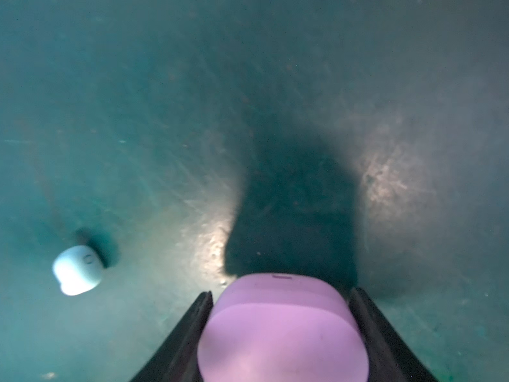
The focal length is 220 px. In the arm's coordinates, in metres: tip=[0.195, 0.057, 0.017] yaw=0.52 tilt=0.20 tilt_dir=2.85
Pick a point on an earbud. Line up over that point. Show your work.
Earbud: pixel (77, 269)
Going straight down, the gripper lands at: (283, 306)
Gap right in the picture ≈ -0.098 m
Gap up in the picture ≈ 0.008 m
Picture right, in the arm's axes = (cos(yaw), sin(yaw)) = (cos(0.52), sin(0.52)) = (0.868, 0.497)
Picture up, in the arm's axes = (-sin(yaw), cos(yaw)) = (-0.497, 0.868)
Move = gap right × picture right + gap up × picture up = -0.098 × (0.868, 0.497) + 0.008 × (-0.497, 0.868) = (-0.089, -0.042) m
Goal = tip + move = (0.195, 0.057) + (-0.089, -0.042) = (0.106, 0.015) m
Distance to move = √((-0.089)² + (-0.042)²) = 0.098 m
Lined up to begin with (within 0.02 m)? 0.098 ≥ 0.02, so no
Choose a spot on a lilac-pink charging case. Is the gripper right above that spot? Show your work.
Lilac-pink charging case: pixel (284, 335)
Going straight down, the gripper lands at: (283, 306)
Gap right in the picture ≈ 0.002 m
Gap up in the picture ≈ 0.008 m (as if seen from straight overhead; perspective puts the point's pixel below the landing spot)
Picture right, in the arm's axes = (cos(yaw), sin(yaw)) = (cos(0.52), sin(0.52)) = (0.868, 0.497)
Picture up, in the arm's axes = (-sin(yaw), cos(yaw)) = (-0.497, 0.868)
Move = gap right × picture right + gap up × picture up = 0.002 × (0.868, 0.497) + 0.008 × (-0.497, 0.868) = (-0.002, 0.008) m
Goal = tip + move = (0.195, 0.057) + (-0.002, 0.008) = (0.193, 0.065) m
Distance to move = √((-0.002)² + 0.008²) = 0.008 m
Lined up (within 0.02 m)? 0.008 < 0.02, so yes
